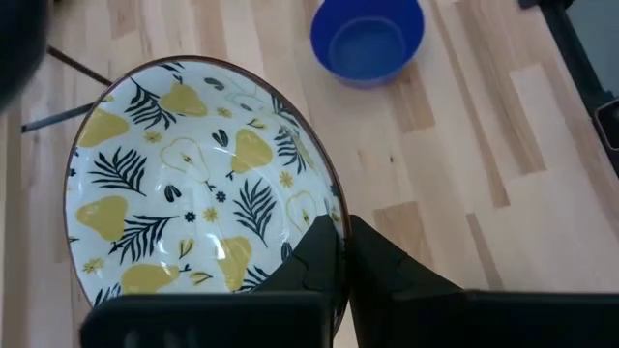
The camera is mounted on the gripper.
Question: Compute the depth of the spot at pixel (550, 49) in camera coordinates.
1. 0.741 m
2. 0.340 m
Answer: 2.

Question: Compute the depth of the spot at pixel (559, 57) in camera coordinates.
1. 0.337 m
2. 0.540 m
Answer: 1.

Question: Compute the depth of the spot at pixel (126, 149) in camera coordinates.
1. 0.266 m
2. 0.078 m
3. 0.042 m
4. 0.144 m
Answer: 4.

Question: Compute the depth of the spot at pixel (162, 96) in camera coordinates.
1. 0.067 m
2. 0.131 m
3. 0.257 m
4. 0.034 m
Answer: 2.

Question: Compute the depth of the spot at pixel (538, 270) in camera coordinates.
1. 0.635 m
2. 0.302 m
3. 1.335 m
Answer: 2.

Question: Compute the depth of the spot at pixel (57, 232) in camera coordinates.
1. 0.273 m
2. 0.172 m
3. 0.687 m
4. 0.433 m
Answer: 4.

